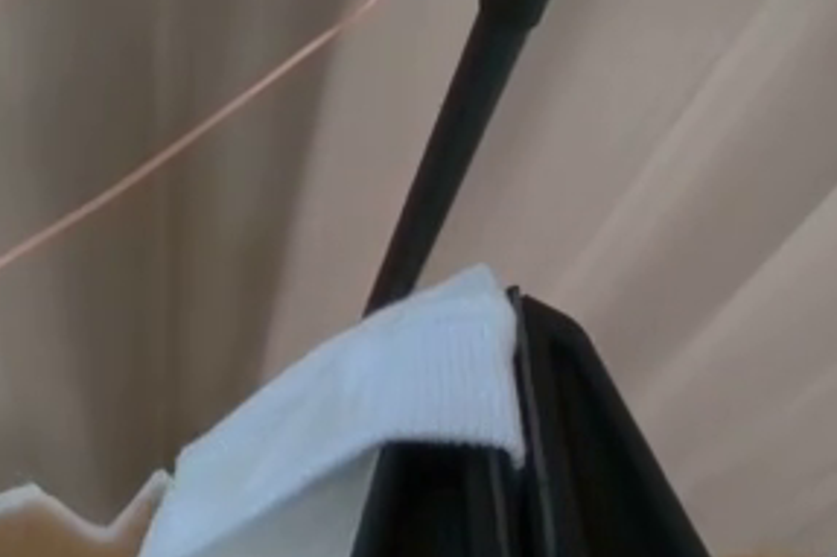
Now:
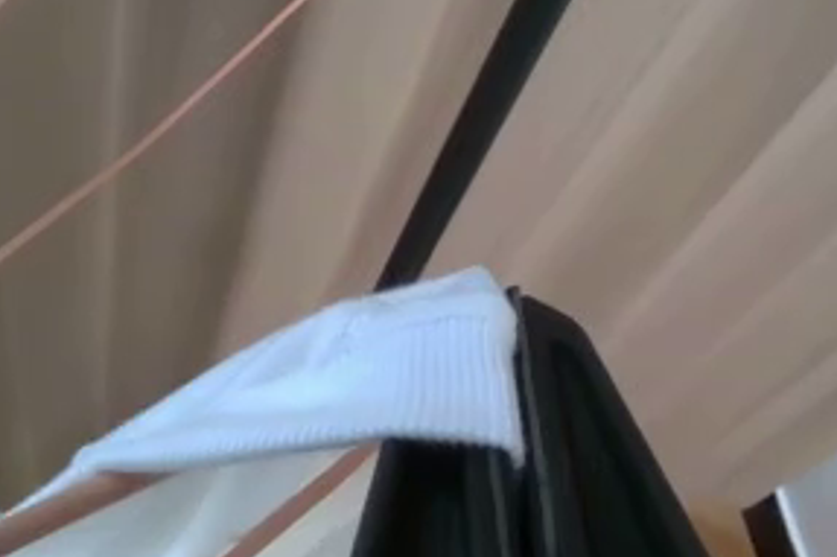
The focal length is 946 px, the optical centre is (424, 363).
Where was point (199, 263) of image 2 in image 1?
[245, 280]
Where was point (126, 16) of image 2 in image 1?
[163, 48]
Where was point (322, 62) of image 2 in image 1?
[349, 101]
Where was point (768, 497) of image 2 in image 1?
out of view
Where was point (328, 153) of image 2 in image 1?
[360, 186]
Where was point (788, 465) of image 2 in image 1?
out of view
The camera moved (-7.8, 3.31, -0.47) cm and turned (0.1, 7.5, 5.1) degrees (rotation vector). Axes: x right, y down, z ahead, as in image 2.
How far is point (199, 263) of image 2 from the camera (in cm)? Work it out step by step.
In image 1: (245, 280)
Lens distortion: small
Without the rotation = (245, 280) rotated by (-0.1, -7.5, -5.1) degrees = (106, 301)
Disparity in x = 106 − 199 = -93 px
Pixels from centre = 106 − 424 = -318 px
Depth = (focal length × move right − pixels from centre × move ahead) ÷ disparity = (946 × (-7.8) − (-318) × (-0.47)) ÷ (-93) = (-7378.8 − 149.46) ÷ (-93) = -7528.26 ÷ (-93) = 80.9 cm
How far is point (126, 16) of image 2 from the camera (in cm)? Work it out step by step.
In image 1: (163, 48)
Lens distortion: small
Without the rotation = (163, 48) rotated by (-0.1, -7.5, -5.1) degrees = (-5, 66)
Disparity in x = -5 − 126 = -131 px
Pixels from centre = -5 − 424 = -429 px
Depth = (focal length × move right − pixels from centre × move ahead) ÷ disparity = (946 × (-7.8) − (-429) × (-0.47)) ÷ (-131) = (-7378.8 − 201.63) ÷ (-131) = -7580.43 ÷ (-131) = 57.9 cm
